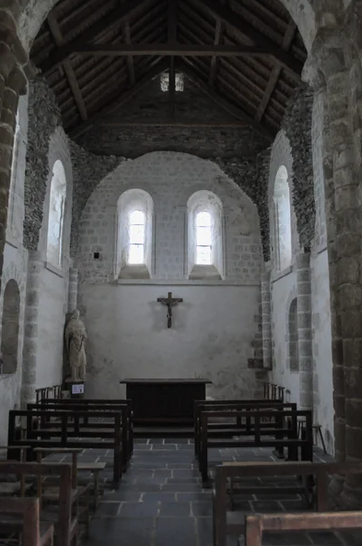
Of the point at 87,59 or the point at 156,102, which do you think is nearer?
the point at 87,59

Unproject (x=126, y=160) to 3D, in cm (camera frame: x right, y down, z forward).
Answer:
(-151, -310, 1383)

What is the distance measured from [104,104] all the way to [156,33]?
7.41ft

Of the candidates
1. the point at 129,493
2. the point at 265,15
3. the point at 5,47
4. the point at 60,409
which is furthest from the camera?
the point at 265,15

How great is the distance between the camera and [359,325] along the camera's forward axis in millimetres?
4499

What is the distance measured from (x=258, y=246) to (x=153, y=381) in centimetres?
529

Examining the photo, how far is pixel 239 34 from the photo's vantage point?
10609 mm

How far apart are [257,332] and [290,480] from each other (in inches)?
279

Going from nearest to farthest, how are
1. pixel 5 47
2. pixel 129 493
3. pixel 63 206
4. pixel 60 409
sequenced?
1. pixel 5 47
2. pixel 129 493
3. pixel 60 409
4. pixel 63 206

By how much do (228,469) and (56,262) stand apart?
32.4ft

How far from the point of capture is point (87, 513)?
4597 millimetres

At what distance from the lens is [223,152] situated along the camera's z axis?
13886mm

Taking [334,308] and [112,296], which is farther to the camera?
[112,296]

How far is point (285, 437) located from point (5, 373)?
5252 millimetres

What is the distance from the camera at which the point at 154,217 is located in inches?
539

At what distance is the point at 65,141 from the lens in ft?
41.9

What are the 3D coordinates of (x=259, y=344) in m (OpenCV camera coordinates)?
(2.07, 1.88, 13.20)

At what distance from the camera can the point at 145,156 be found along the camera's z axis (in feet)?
45.6

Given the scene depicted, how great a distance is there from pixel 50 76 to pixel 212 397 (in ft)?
27.9

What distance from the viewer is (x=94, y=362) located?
12916mm

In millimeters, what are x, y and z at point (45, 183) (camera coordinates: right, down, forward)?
(-2977, -1954, 10978)

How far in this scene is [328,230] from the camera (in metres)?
5.00
